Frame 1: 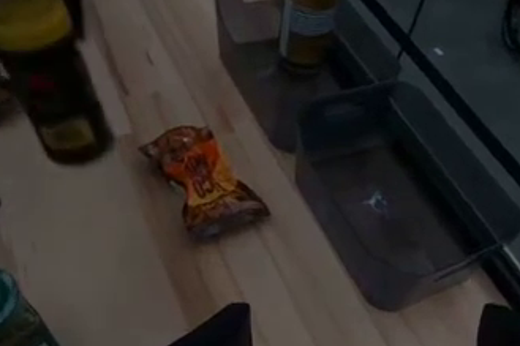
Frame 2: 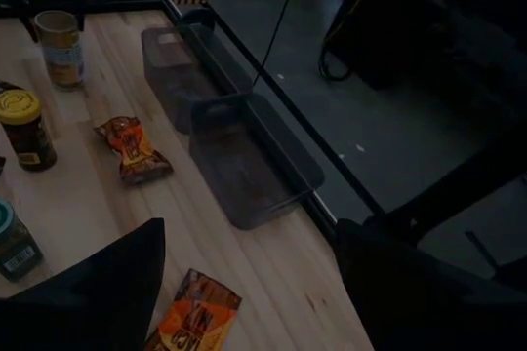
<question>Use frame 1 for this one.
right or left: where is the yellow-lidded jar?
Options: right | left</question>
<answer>left</answer>
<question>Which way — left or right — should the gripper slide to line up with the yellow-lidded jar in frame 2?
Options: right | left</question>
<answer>left</answer>
